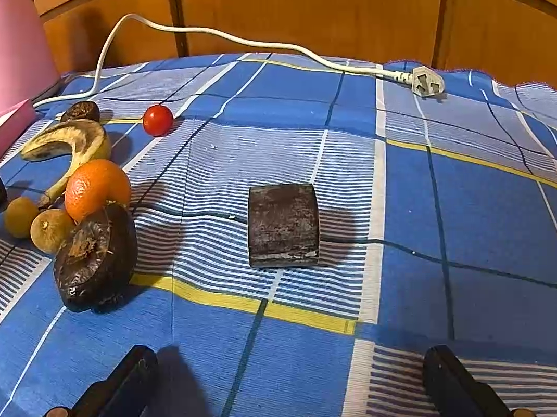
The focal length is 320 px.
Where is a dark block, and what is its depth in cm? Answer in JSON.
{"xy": [283, 222], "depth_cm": 11.9}
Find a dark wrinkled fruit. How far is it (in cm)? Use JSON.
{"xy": [95, 259], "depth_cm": 11.1}
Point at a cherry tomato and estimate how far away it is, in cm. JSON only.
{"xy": [159, 116], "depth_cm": 22.0}
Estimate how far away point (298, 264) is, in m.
0.132
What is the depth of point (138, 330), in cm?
11.7
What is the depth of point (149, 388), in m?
0.094
